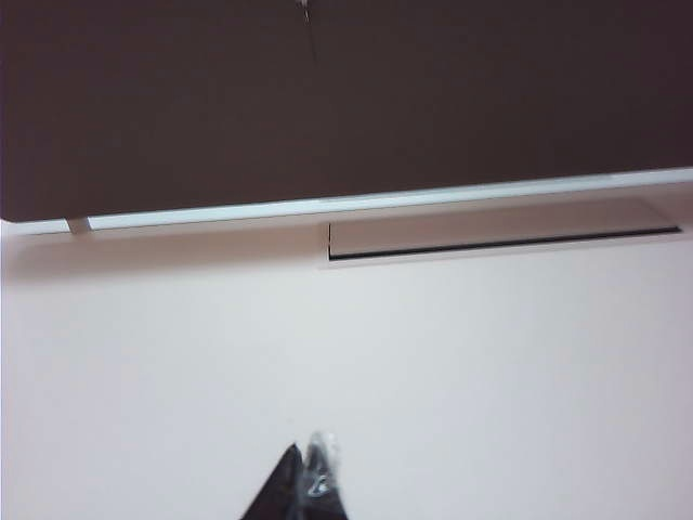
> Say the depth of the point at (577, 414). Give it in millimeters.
313 millimeters.
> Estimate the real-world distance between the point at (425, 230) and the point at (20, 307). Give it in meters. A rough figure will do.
0.42 meters.
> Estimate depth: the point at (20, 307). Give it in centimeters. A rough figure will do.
48 centimeters.
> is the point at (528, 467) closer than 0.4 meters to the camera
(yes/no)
Yes.
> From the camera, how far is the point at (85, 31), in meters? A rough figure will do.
0.52 meters.
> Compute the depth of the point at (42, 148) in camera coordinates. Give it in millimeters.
573 millimeters.
